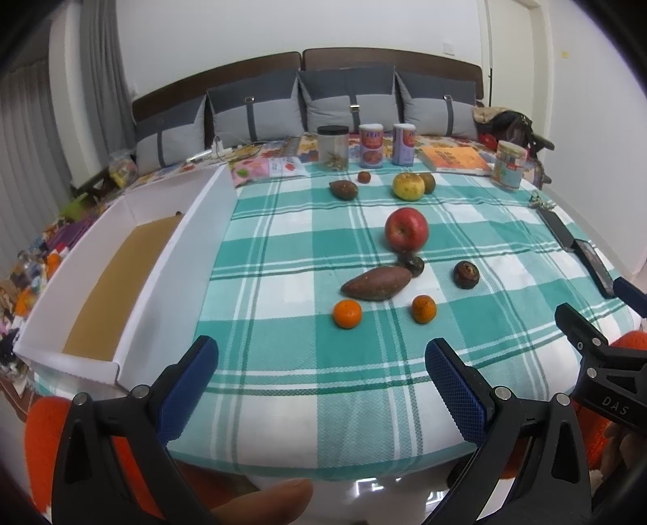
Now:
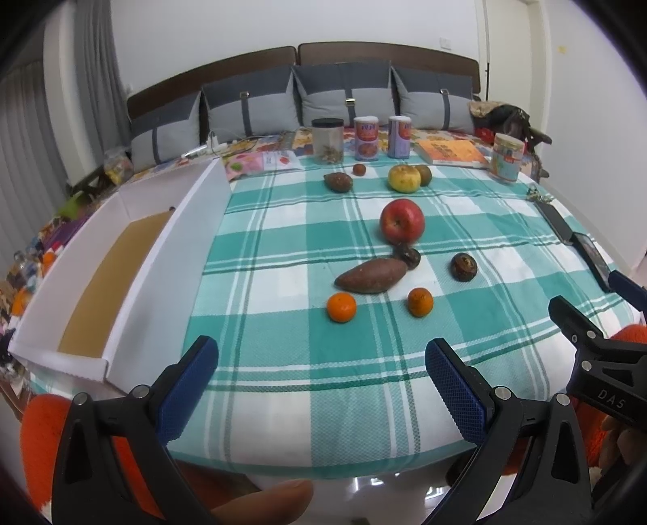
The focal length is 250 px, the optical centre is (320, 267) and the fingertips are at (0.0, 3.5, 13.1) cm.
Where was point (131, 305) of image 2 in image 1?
[142, 309]
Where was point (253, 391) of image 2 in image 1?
[261, 394]
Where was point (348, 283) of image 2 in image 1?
[354, 290]
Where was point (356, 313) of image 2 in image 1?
[361, 320]
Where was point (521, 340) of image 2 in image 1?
[522, 346]
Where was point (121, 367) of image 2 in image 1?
[132, 371]
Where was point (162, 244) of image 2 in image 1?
[172, 249]
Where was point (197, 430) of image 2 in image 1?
[201, 431]
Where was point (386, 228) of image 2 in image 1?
[391, 236]
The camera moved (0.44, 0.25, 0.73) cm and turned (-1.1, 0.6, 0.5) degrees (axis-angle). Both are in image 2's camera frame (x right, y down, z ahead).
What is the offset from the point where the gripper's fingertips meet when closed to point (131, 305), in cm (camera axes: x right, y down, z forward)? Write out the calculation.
Match in image 1: (142, 309)
Lens distortion: too large to triangulate
Estimated depth ≈ 17.8 cm
Right of the camera ≈ -17.2 cm
Down from the camera ≈ 3.5 cm
From the fingertips = (right, down, depth) - fingertips = (-17.2, 3.5, 17.8) - (0.0, 3.5, 13.1) = (-17.2, 0.0, 4.7) cm
Is that point where the fingertips would close? no
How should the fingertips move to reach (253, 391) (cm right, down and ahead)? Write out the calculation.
Match in image 1: (261, 394)
Lens distortion: too large to triangulate
Estimated depth ≈ 21.8 cm
Right of the camera ≈ -6.6 cm
Down from the camera ≈ 12.2 cm
From the fingertips = (right, down, depth) - fingertips = (-6.6, 12.2, 21.8) - (0.0, 3.5, 13.1) = (-6.6, 8.7, 8.7) cm
Is that point where the fingertips would close? no
